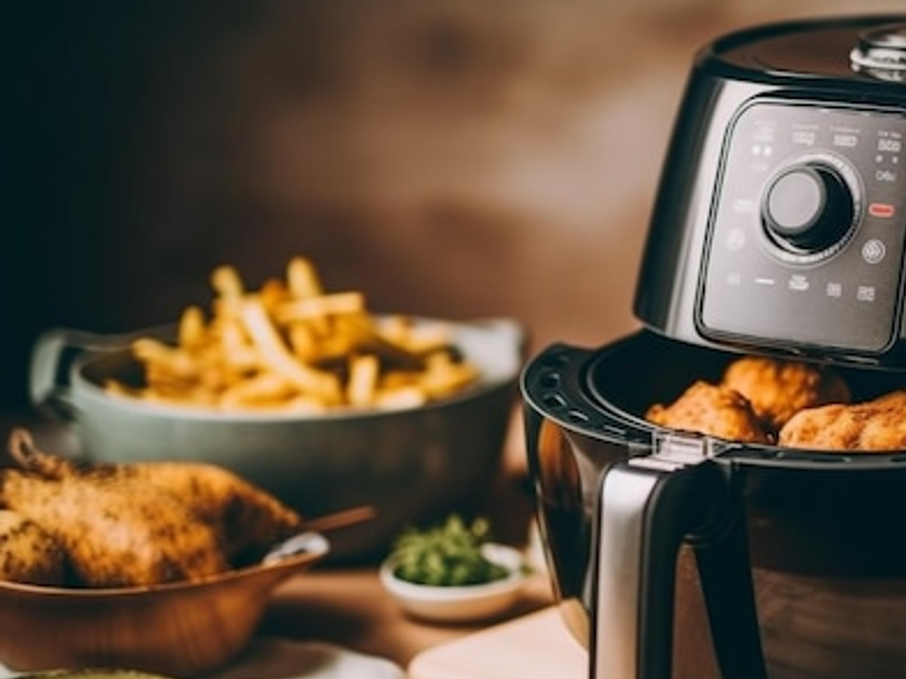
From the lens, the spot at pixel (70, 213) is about 6.4 feet away.
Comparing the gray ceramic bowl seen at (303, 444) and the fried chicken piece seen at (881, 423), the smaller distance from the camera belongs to the fried chicken piece.
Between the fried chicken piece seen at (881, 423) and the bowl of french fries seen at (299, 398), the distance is 1.4 feet.
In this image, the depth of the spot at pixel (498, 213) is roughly 6.5 feet.
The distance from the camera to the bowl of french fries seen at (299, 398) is 5.5 feet.
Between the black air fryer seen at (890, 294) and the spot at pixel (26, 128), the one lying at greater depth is the spot at pixel (26, 128).
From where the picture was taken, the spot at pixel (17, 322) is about 6.5 feet away.
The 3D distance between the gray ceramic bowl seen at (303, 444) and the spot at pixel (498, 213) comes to 1.3 feet.
